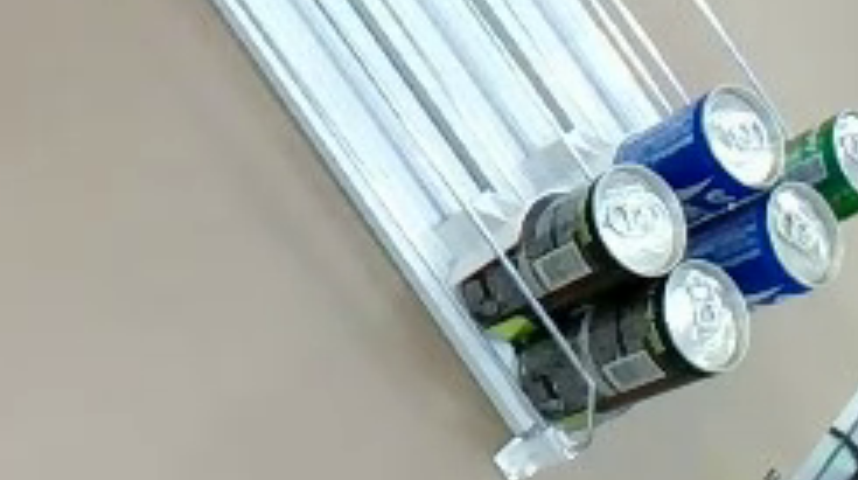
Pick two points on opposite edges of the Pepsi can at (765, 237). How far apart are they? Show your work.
True size: about 4.7 cm
Edge pixels: (749, 203), (793, 295)
Apparent size = sqrt((793 - 749)^2 + (295 - 203)^2) = 102 px
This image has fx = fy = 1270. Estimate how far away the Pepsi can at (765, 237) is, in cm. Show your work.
Distance from the camera = focal length * true size / apparent size = 1270 * 4.7 / 102 = 58.5 cm
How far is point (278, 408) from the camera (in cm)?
57.2
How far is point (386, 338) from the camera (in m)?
0.610
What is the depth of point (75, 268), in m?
0.551
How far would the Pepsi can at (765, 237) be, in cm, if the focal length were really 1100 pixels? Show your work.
Distance from the camera = focal length * true size / apparent size = 1100 * 4.7 / 102 = 50.7 cm
